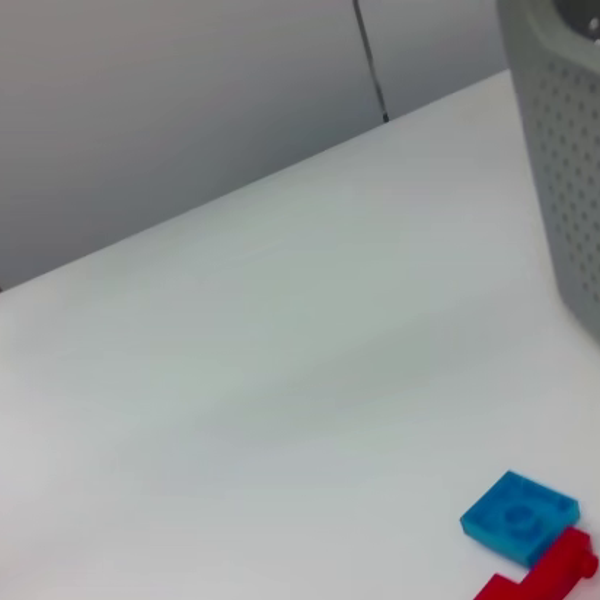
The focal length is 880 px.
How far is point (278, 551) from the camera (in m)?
0.389
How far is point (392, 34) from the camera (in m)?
0.749
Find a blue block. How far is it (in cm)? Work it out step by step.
Location: (520, 517)
Opposite edges: (490, 548), (548, 490)
Size in pixels = √((548 − 490)² + (548 − 490)²) = 82 px
Actual size ≈ 3.3 cm
Distance = focal length × actual size ÷ size in pixels = 880 × 3.3 ÷ 82 = 35.4 cm
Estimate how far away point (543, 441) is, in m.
0.386
